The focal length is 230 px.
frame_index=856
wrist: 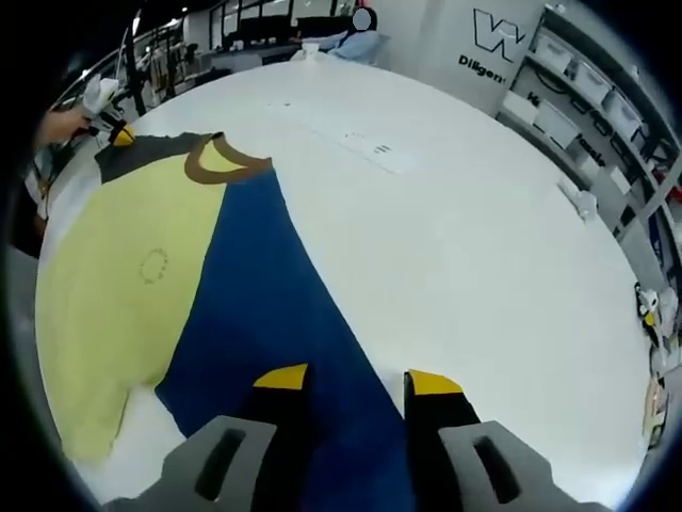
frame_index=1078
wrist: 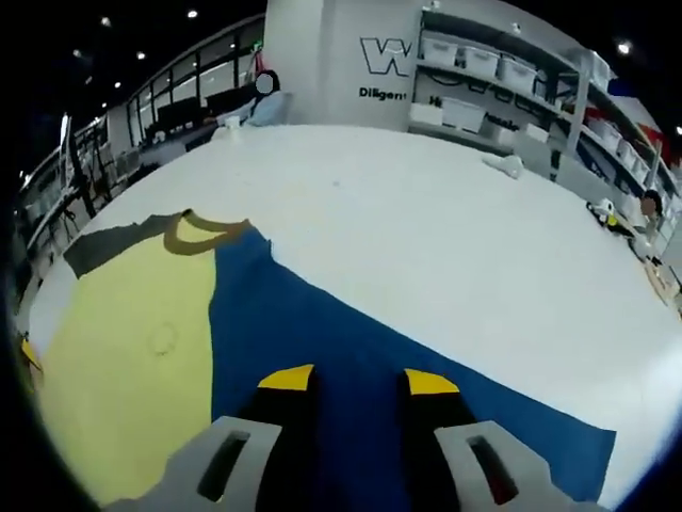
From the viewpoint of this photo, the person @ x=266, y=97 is one hundred fifty-four centimetres away.
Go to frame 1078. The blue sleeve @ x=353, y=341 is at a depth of fourteen centimetres.
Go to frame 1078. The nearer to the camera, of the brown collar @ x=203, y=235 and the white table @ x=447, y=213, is the brown collar.
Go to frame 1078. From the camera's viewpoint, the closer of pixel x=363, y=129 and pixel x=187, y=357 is pixel x=187, y=357.
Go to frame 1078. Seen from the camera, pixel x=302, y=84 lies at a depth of one hundred seventy-three centimetres.
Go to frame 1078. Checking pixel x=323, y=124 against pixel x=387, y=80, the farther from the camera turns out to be pixel x=323, y=124.
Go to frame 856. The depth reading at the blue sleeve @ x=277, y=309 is fourteen centimetres.
